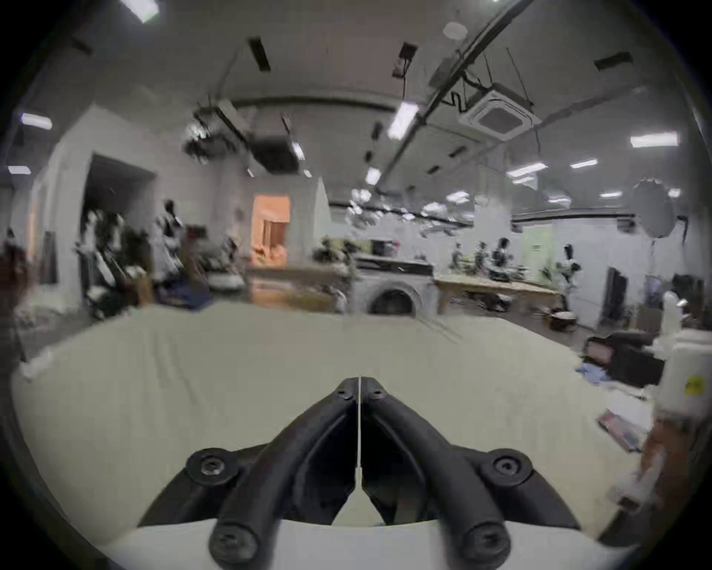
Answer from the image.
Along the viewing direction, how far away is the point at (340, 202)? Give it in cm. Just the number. 795.5
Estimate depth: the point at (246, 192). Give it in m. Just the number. 5.596
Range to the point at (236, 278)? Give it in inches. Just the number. 137.0
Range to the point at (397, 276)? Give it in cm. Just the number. 144.1
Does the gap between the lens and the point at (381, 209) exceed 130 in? Yes.
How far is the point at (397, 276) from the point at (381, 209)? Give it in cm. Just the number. 733.4
